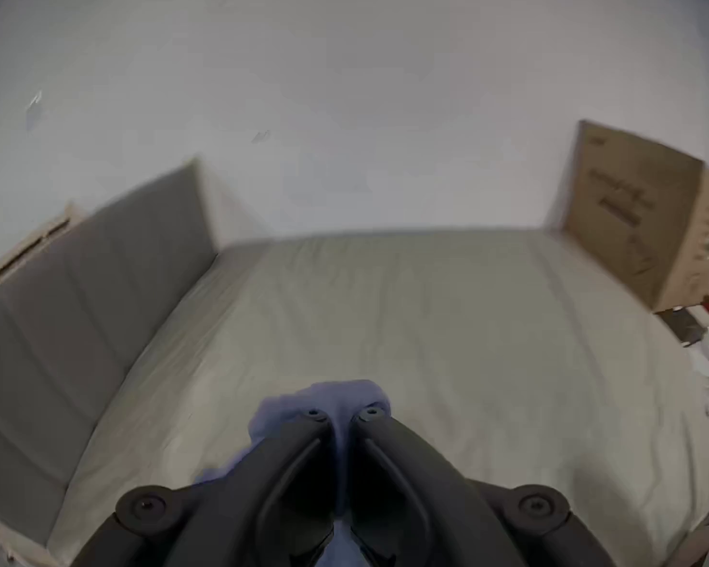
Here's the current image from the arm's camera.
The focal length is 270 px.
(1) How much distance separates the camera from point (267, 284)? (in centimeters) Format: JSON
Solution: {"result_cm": 77.1}
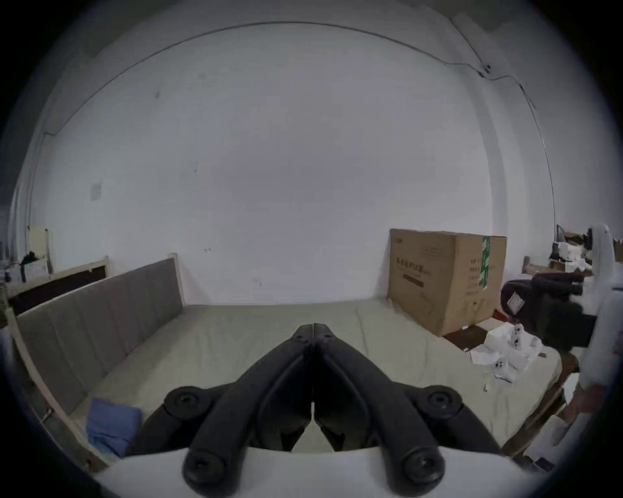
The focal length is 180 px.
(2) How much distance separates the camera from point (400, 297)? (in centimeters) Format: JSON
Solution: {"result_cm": 111.3}
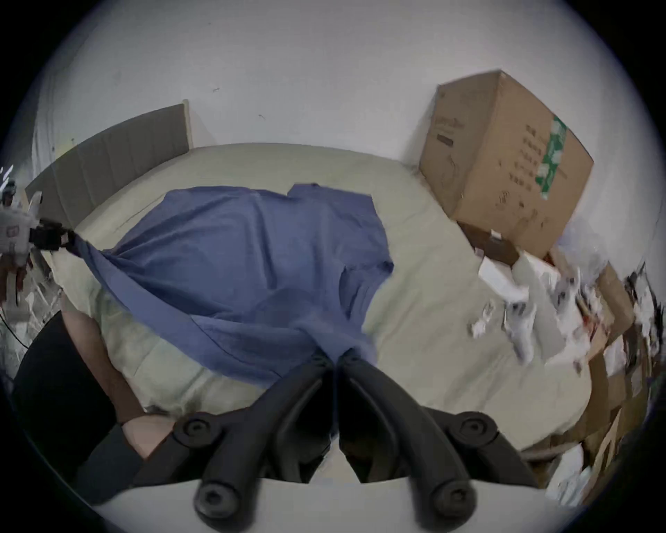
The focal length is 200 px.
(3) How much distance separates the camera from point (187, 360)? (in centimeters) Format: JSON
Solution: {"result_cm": 18.2}
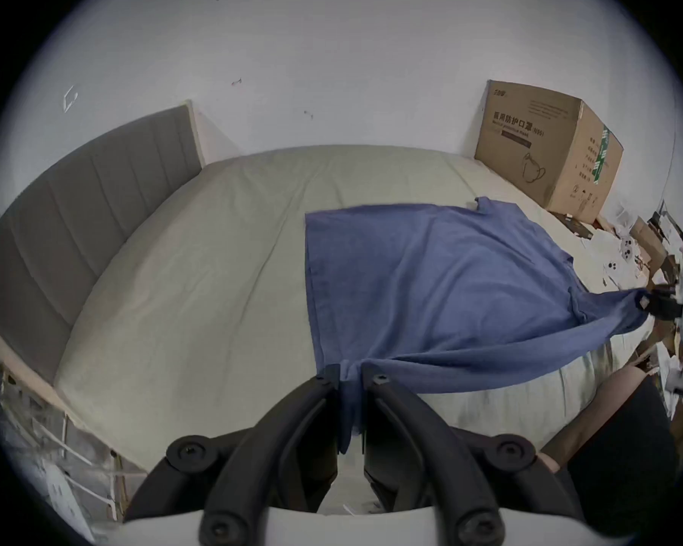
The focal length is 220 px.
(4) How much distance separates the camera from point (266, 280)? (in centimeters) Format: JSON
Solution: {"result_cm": 32.0}
